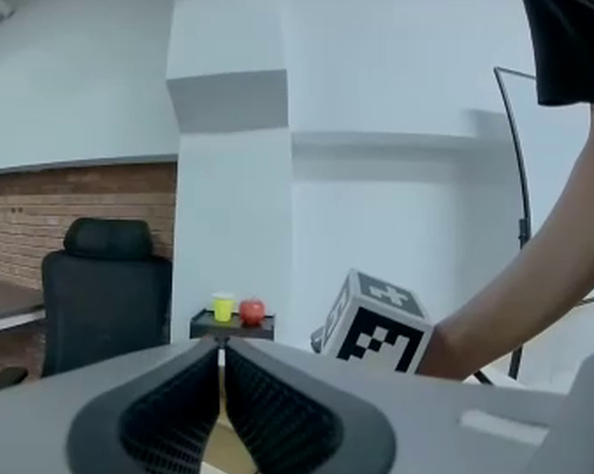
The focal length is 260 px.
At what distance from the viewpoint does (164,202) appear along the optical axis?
104.7 cm

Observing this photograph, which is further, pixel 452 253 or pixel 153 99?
pixel 452 253

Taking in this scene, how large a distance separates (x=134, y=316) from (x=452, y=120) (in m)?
1.45

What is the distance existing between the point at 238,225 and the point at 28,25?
203.6 cm

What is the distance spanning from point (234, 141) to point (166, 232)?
0.50 m

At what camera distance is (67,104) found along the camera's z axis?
2.862 ft

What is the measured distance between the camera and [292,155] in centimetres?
108.0

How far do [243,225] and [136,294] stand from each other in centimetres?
48.9

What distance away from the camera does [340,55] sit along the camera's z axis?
3.159 ft

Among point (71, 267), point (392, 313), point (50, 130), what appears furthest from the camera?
point (50, 130)

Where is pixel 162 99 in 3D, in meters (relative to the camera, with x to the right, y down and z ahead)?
(-0.539, -0.581, 0.917)

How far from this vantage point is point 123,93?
901mm

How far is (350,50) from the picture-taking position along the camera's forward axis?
0.97 metres

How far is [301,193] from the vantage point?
42.54 inches

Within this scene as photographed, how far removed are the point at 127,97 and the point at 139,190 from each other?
435 mm

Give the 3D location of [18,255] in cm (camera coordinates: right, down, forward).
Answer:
(-150.6, 15.4, 96.3)

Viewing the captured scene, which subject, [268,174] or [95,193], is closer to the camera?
[268,174]

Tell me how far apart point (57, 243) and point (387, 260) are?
1.56 m

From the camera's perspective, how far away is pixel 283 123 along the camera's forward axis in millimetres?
899

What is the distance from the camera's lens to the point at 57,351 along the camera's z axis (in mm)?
666

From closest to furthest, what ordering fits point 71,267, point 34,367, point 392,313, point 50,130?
point 392,313
point 71,267
point 50,130
point 34,367

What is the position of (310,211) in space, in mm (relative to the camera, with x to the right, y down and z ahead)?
(54, -101, 1082)

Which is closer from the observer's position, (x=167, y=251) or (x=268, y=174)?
(x=268, y=174)
